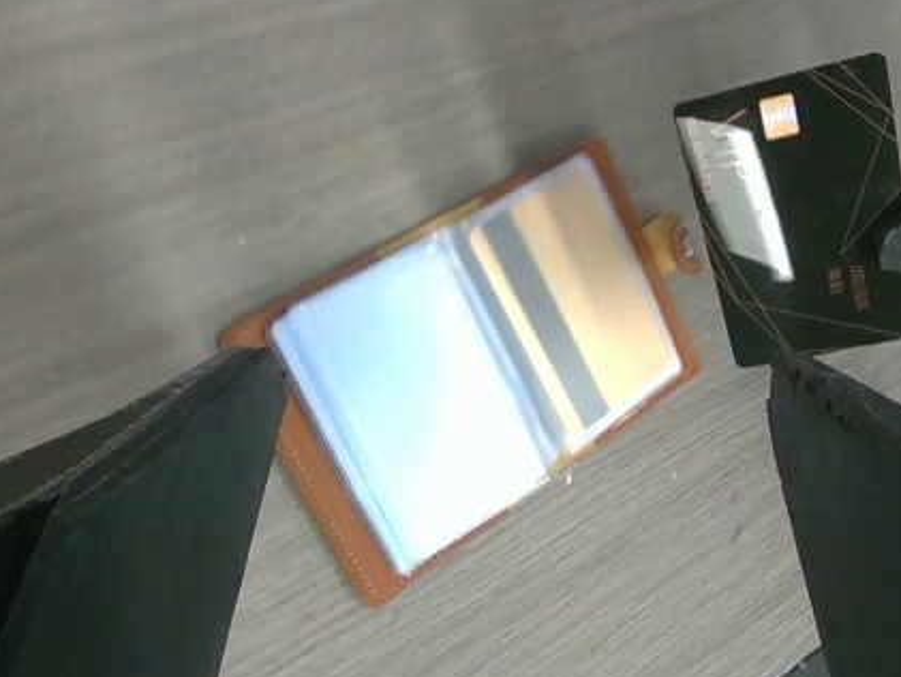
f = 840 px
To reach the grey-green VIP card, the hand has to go right.
